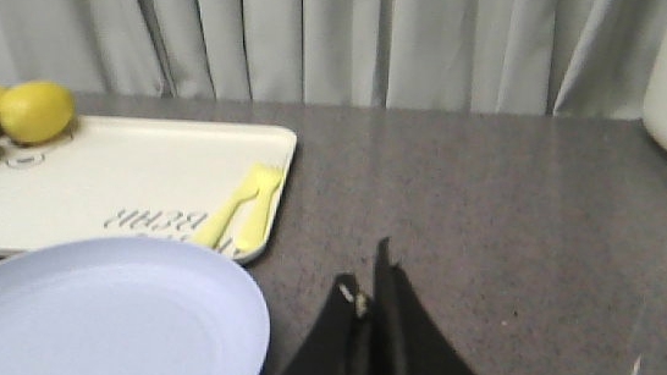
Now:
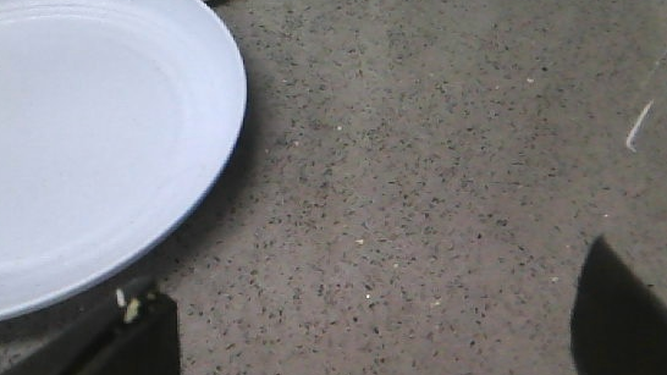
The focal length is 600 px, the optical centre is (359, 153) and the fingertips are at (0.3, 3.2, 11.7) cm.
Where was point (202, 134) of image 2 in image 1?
[230, 370]
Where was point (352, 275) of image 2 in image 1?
out of view
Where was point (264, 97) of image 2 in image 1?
[282, 339]
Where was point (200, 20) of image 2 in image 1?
[234, 278]
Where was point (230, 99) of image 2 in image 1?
[255, 340]
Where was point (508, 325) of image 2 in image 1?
out of view
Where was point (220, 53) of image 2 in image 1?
[249, 304]
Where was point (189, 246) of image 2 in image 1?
out of view
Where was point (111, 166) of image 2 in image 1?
out of view
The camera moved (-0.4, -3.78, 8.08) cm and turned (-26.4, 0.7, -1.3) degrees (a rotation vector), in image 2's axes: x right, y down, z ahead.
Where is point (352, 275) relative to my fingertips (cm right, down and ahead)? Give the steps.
Same point in image 1: out of view, so can't triangulate
Estimated depth ≈ 27.6 cm
Right of the camera = (x - centre x) * depth / focal length = (352 - 359) * 27.6 / 600 = -0.3 cm
Down from the camera = (y - centre y) * depth / focal length = (275 - 153) * 27.6 / 600 = 5.6 cm
From the fingertips = (right, down, depth) - fingertips = (-0.3, 5.6, 27.6) - (0.3, 3.2, 11.7) = (-0.6, 2.4, 15.9) cm
Between the fingers? no
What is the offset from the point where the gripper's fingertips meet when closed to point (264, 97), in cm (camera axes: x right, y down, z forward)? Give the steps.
Same point in image 1: (282, 339)
Lens distortion: small
With the camera's turn undone = (282, 339) rotated by (26.4, -0.7, 1.3) degrees = (276, 54)
Parallax in y = 54 - 97 = -43 px
Pixels from centre = 54 - 153 = -99 px
Depth = (focal length * move down - pixels from centre * move ahead) / parallax = (600 * (-3.78) - (-99) * 8.08) / (-43) = (-2268 - (-799.92)) / (-43) = -1468.08 / (-43) = 34.1 cm
Right of the camera = (x - centre x) * depth / focal length = (264 - 359) * 34.1 / 600 = -5.4 cm
Down from the camera = (y - centre y) * depth / focal length = (97 - 153) * 34.1 / 600 = -3.2 cm
From the fingertips = (right, down, depth) - fingertips = (-5.4, -3.2, 34.1) - (0.3, 3.2, 11.7) = (-5.7, -6.4, 22.4) cm
Between the fingers? no
